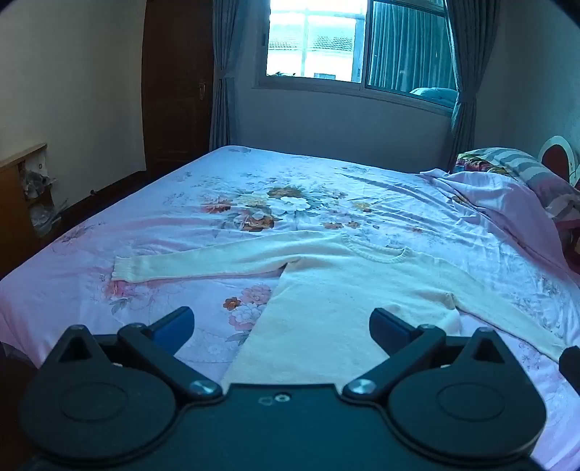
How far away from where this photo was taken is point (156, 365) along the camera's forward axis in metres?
0.07

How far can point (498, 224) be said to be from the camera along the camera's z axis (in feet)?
2.55

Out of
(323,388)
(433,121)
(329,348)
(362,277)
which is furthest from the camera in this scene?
(433,121)

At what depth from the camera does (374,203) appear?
90.4 centimetres

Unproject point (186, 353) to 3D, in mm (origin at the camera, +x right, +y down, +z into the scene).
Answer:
(-145, 160, 362)

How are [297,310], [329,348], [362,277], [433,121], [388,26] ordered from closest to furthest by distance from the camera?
1. [329,348]
2. [297,310]
3. [362,277]
4. [433,121]
5. [388,26]

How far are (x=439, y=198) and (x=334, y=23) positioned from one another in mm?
1756

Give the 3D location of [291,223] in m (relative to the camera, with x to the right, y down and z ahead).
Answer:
(0.023, -0.058, 0.725)

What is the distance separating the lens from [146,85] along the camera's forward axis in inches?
82.93

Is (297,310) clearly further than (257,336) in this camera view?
Yes

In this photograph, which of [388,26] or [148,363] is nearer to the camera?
[148,363]

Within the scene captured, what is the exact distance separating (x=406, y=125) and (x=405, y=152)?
21.9 cm

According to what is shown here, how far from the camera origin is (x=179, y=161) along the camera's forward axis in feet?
7.79

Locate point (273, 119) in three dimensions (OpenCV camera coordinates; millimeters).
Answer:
(-78, -1023, 2021)

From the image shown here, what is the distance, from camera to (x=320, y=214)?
2.595 ft

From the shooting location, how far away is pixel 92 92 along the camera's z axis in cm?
165.2

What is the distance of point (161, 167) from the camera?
2.49m

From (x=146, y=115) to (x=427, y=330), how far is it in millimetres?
2964

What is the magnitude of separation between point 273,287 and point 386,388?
18.03 inches

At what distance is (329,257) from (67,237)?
720 mm

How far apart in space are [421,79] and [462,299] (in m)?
2.52

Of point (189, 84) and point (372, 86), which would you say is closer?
point (372, 86)

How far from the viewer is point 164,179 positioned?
99.1 centimetres
